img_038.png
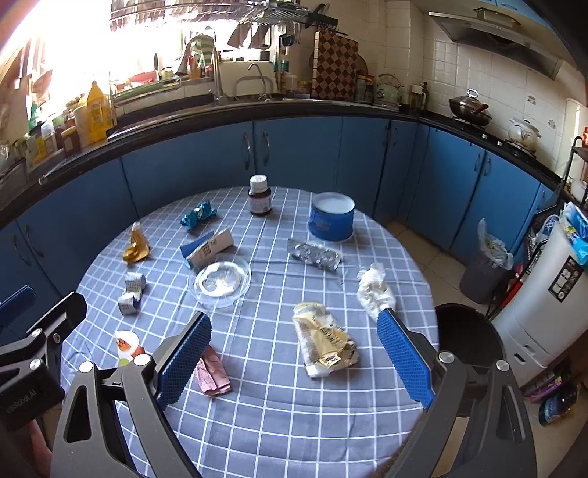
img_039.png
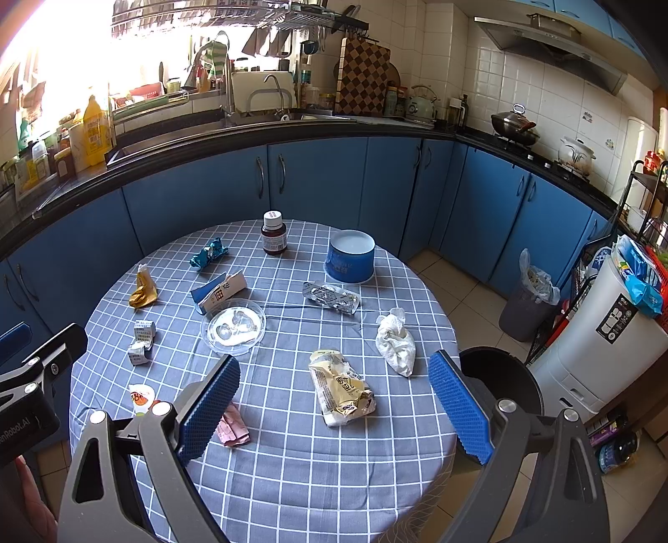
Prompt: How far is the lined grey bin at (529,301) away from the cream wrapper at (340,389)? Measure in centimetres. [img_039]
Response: ~114.1 cm

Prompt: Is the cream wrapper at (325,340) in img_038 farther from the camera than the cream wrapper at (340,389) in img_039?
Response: Nope

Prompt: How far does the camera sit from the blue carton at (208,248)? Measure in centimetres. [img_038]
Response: ~32.4 cm

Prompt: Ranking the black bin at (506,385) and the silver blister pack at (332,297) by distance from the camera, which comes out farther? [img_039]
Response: The black bin

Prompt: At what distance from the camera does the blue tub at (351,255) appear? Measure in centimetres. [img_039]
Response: ~37.4 cm

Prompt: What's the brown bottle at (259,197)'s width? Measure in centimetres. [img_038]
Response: ~4.3 cm

